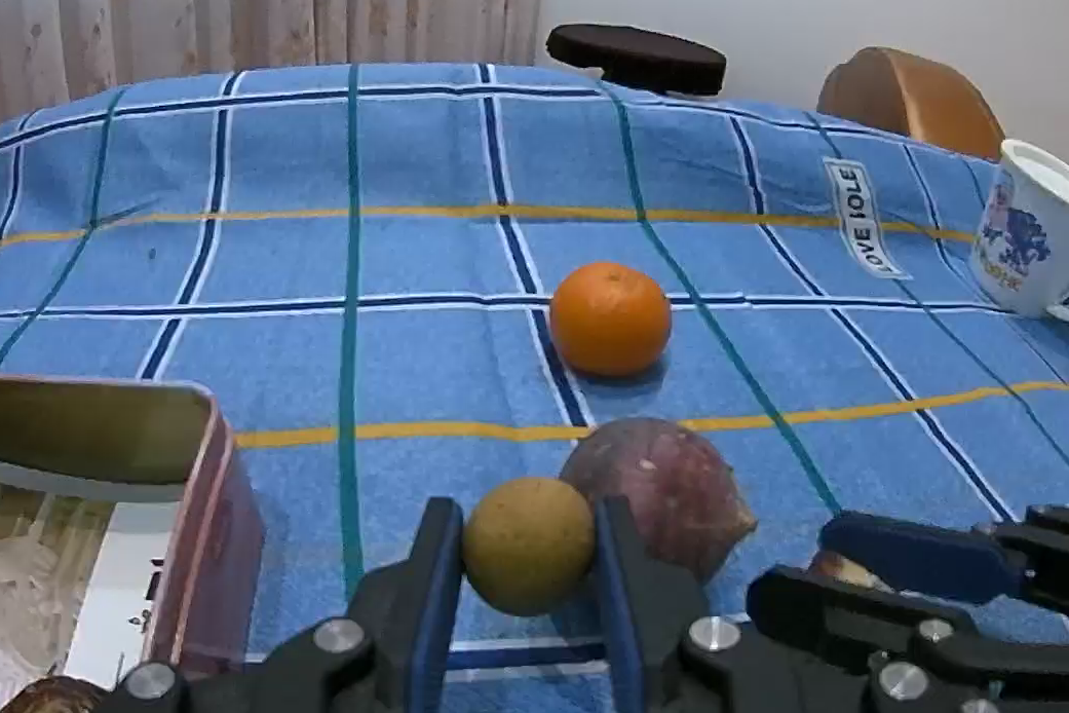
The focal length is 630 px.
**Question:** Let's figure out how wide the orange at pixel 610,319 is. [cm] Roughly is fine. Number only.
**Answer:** 5

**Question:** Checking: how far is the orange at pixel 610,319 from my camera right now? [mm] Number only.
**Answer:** 224

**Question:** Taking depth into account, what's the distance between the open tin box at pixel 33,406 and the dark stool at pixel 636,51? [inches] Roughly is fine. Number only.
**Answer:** 78

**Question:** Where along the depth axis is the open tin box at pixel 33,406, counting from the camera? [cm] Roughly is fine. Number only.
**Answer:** 14

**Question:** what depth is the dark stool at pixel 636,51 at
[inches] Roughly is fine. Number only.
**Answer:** 71

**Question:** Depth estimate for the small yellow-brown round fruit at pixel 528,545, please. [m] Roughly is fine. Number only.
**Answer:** 0.11

